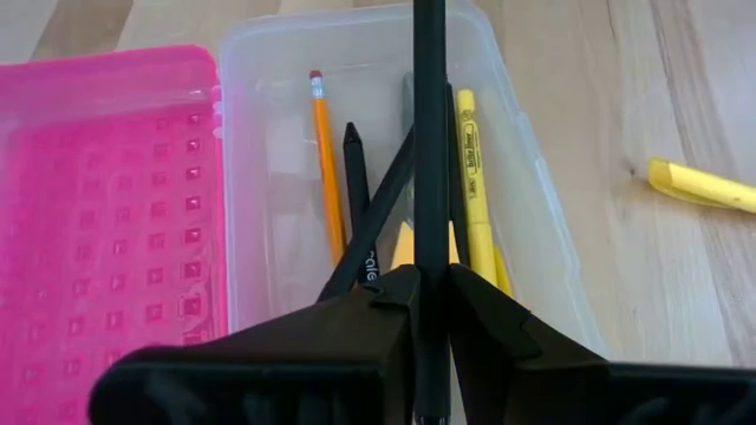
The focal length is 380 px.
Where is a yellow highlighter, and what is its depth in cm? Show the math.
Position in the image: (699, 188)
Edges: (697, 203), (706, 173)
Size in pixels = √((706 − 697)² + (203 − 173)²) = 31 px
True size ≈ 1.6 cm
Distance from the camera = focal length × true size ÷ size in pixels = 380 × 1.6 ÷ 31 = 19.6 cm
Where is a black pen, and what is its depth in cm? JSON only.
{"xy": [358, 190], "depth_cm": 18.1}
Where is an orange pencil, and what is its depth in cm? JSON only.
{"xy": [332, 200], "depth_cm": 18.6}
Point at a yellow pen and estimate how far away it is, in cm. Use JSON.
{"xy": [470, 155], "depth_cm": 18.8}
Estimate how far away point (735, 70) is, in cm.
22.5
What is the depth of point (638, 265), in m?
0.181
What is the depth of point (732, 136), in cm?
20.8
